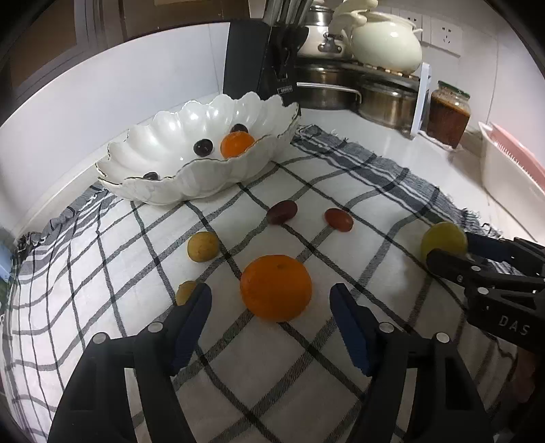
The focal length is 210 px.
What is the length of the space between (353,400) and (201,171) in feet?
0.672

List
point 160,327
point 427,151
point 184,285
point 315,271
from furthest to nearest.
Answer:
point 427,151
point 315,271
point 184,285
point 160,327

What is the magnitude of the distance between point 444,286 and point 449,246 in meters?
0.042

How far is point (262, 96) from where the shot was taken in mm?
332

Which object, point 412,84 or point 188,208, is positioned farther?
point 412,84

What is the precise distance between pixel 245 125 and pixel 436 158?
36.0cm

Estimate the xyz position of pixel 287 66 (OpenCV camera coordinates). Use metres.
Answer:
(0.028, -0.288, 0.312)

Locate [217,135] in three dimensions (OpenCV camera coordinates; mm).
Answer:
(-94, -149, 334)

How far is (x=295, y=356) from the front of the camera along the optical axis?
4.61 inches

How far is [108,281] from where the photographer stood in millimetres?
161

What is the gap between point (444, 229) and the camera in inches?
5.17

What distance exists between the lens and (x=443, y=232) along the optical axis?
0.429ft

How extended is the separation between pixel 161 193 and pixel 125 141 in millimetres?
198

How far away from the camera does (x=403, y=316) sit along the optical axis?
0.413 feet

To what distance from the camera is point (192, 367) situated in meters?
0.112

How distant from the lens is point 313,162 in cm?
27.3

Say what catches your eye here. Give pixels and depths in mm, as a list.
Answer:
- white scalloped bowl (163, 184): 164 mm
- large orange (275, 287): 120 mm
- checked cloth (102, 266): 173 mm

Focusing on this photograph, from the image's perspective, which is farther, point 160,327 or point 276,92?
point 276,92
